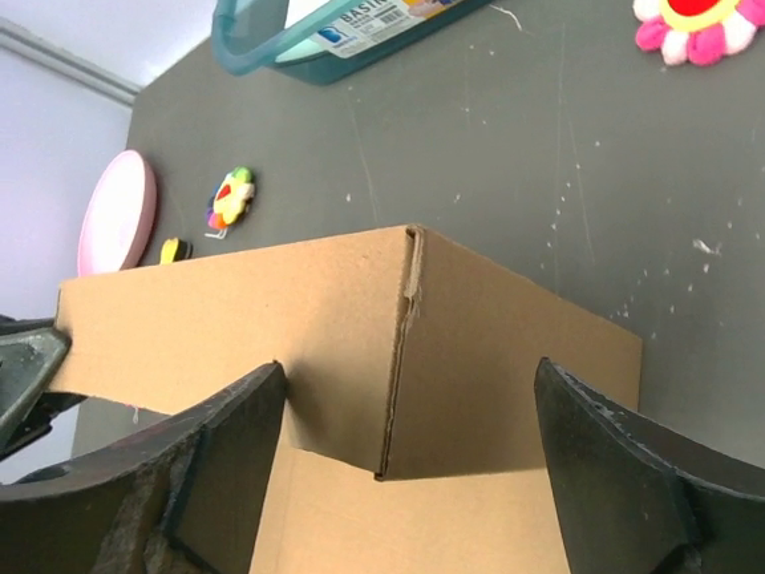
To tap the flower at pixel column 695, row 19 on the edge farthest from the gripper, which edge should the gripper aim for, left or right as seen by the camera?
right
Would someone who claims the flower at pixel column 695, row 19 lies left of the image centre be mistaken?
yes
